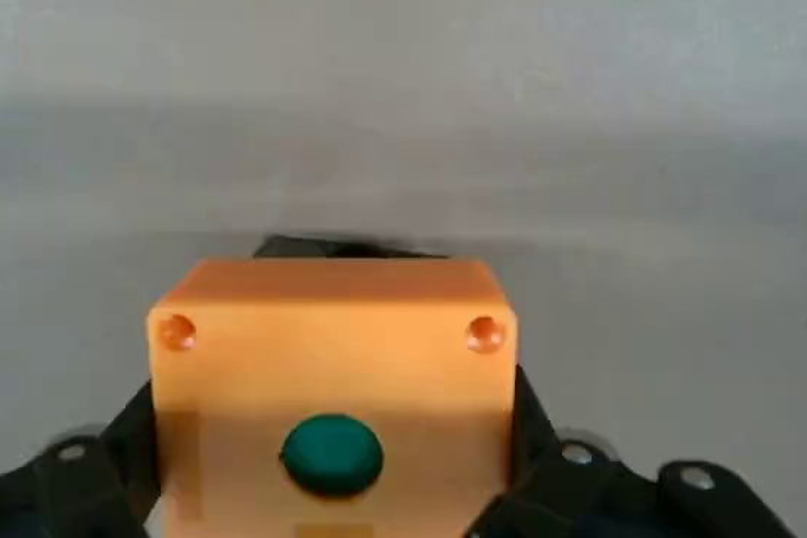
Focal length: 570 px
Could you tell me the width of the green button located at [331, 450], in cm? 2.2 centimetres or so.
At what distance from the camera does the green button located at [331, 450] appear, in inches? It's 4.7 inches away.
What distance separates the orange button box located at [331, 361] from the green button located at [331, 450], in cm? Somewhere around 2.0 centimetres.
